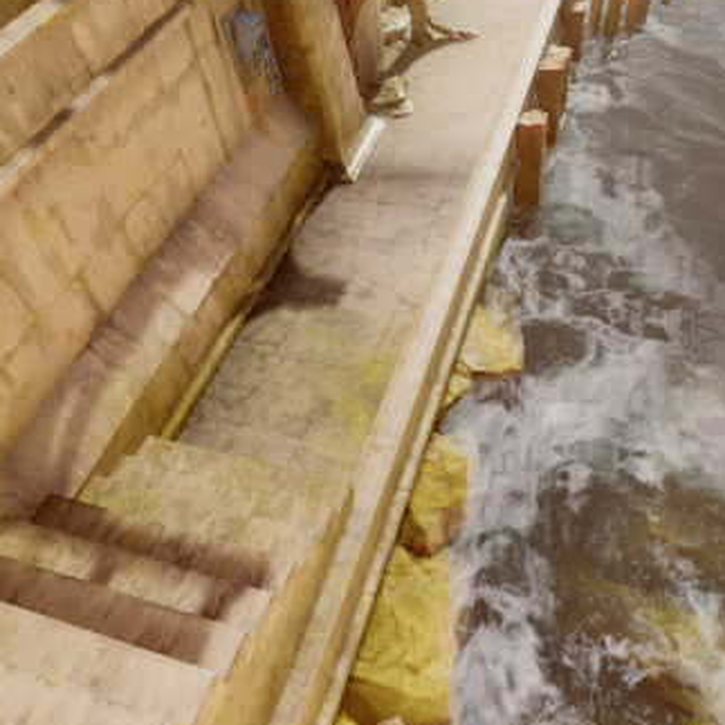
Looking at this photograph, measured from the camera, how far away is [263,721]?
5.57 meters

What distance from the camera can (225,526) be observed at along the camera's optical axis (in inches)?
241

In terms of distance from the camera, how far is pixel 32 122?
5827 mm

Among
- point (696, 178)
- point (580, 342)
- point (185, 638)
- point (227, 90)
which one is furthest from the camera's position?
point (696, 178)

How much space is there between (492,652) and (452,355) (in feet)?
11.2

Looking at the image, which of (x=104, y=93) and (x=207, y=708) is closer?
(x=207, y=708)

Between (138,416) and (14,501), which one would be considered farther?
(138,416)

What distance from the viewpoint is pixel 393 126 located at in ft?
36.2

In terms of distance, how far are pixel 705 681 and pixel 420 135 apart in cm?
797

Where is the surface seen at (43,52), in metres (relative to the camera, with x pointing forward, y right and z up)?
(5.81, -2.55, 2.48)

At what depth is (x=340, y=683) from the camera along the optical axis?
645 cm

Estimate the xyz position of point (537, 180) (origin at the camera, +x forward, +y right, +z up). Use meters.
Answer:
(11.40, 2.80, 2.90)

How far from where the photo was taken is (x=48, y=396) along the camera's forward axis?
21.4 feet

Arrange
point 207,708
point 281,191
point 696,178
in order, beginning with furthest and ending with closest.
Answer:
1. point 696,178
2. point 281,191
3. point 207,708

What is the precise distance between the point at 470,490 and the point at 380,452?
1.70m

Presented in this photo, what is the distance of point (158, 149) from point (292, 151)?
2458mm

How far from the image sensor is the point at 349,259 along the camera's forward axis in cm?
919

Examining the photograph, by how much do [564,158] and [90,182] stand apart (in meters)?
10.1

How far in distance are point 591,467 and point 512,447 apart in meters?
1.07

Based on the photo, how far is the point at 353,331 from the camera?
8356mm

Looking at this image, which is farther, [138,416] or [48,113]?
[138,416]

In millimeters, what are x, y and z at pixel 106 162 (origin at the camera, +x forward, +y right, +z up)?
(6719, -2366, 1853)

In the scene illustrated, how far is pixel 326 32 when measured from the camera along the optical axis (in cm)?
946
